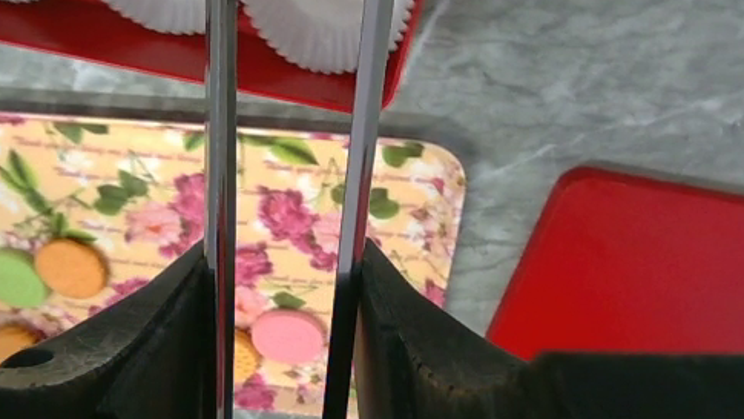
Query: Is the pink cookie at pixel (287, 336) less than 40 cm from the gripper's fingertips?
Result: yes
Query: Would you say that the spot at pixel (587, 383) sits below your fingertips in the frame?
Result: yes
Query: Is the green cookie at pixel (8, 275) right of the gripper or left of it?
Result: left
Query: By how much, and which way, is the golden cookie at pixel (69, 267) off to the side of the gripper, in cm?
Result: left 13.6
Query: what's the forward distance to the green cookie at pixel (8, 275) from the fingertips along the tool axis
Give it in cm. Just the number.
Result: 10.4
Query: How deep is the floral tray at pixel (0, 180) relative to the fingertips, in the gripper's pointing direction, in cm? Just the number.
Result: 13.0
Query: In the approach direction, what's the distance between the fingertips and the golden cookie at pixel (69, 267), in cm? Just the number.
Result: 10.2
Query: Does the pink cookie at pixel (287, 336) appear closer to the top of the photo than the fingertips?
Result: no
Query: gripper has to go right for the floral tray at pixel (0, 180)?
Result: no
